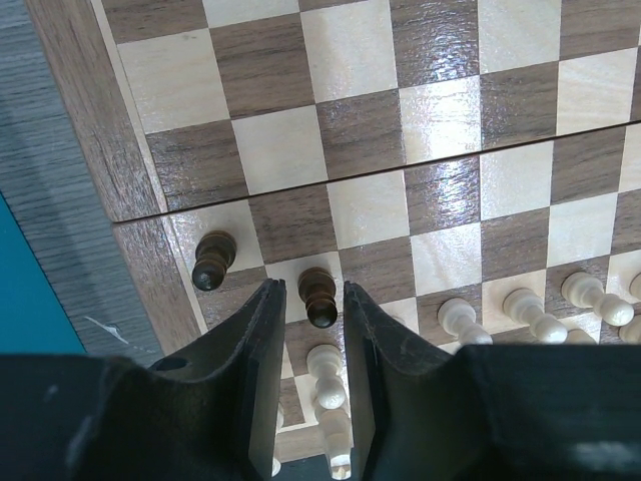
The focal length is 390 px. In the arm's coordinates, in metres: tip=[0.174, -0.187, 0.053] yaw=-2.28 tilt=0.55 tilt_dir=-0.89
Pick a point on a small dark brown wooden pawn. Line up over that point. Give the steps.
Small dark brown wooden pawn: at (216, 248)
Where the gripper would land: (312, 290)
Gap right in the image ≈ -0.035 m
Gap up in the image ≈ 0.016 m
Image right, in the arm's axes = (cos(yaw), sin(yaw)) = (cos(-2.28), sin(-2.28)) = (-0.651, -0.759)
Image up, in the arm's axes = (-sin(yaw), cos(yaw)) = (0.759, -0.651)
Move = gap right * image right + gap up * image up = -0.035 * (-0.651, -0.759) + 0.016 * (0.759, -0.651) = (0.035, 0.016) m
New position = tip + move = (0.174, -0.187) + (0.035, 0.016) = (0.209, -0.171) m
Length of the move = sqrt(0.035^2 + 0.016^2) = 0.038 m
Lined up to begin with (within 0.02 m)? 0.038 >= 0.02, so no
